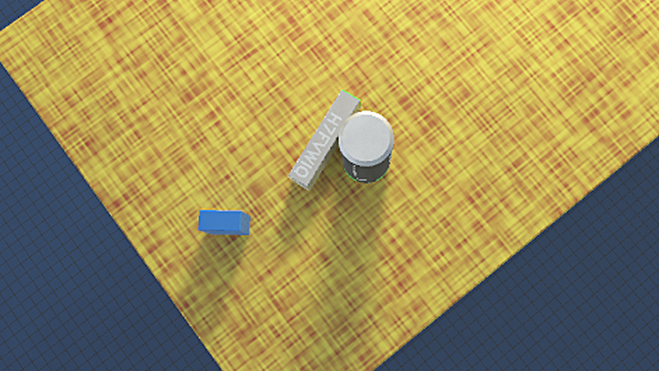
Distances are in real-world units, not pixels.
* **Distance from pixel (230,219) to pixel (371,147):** 17.0 centimetres
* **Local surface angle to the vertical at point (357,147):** 90 deg
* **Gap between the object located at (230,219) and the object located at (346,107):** 5.9 centimetres
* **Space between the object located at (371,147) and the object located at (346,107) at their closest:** 0.9 centimetres
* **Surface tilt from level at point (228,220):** 0 deg
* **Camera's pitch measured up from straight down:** 8 deg
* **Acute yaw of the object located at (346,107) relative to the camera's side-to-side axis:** 59 deg
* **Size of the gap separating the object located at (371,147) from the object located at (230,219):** 11.4 centimetres
